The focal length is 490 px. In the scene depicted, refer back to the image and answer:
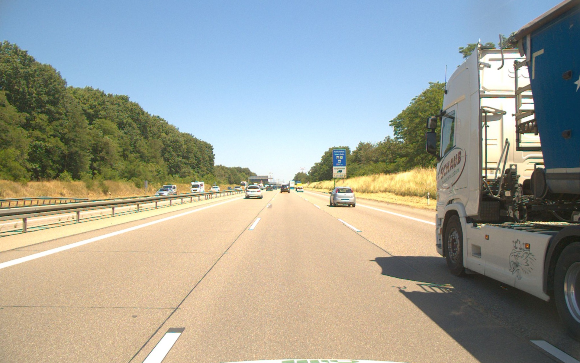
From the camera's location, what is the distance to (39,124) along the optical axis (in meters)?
79.8

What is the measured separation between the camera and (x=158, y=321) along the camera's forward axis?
558 cm

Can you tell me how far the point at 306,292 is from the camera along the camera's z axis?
7.10 m

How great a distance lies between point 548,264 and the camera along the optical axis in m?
5.59

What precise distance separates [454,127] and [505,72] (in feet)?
5.76

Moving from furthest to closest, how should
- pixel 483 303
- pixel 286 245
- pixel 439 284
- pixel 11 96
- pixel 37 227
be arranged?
pixel 11 96 → pixel 37 227 → pixel 286 245 → pixel 439 284 → pixel 483 303

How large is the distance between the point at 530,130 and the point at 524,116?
288mm

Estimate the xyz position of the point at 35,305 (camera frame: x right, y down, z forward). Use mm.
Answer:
(-3281, 1533, 6165)

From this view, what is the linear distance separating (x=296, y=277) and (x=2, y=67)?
262 ft

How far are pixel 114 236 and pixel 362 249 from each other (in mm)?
7349

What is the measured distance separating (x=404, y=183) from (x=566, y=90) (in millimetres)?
46507

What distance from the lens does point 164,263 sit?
9.59 meters

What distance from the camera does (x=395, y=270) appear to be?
9082mm

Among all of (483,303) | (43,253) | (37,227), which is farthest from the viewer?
(37,227)

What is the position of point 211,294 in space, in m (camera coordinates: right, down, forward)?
(-1.16, 1.55, 6.84)

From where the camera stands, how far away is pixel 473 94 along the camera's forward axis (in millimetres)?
8149

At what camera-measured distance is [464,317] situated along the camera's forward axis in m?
5.77

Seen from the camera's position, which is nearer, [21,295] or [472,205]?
[21,295]

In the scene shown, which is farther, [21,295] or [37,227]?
[37,227]

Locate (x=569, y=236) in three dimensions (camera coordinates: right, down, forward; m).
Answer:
(3.09, 0.62, 5.48)

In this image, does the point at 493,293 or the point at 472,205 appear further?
the point at 472,205

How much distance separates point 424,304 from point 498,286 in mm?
1738

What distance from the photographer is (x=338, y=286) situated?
24.8 feet
